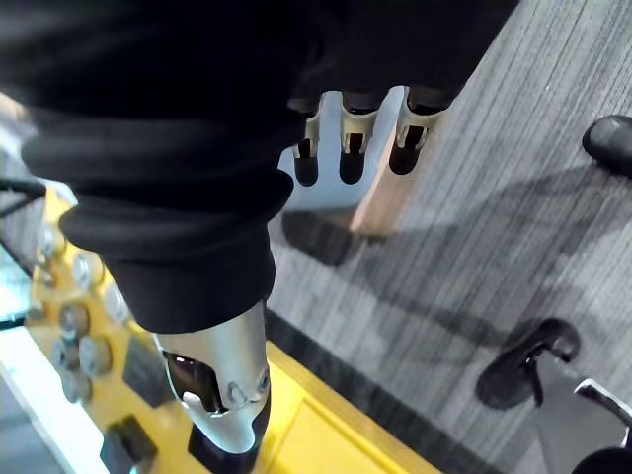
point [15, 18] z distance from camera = 3.5 centimeters
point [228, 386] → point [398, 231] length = 56.5 centimeters
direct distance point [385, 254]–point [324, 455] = 36.3 centimeters
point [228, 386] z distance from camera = 7.0 centimeters
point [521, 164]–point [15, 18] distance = 61.9 centimeters
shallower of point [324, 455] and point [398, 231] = point [324, 455]
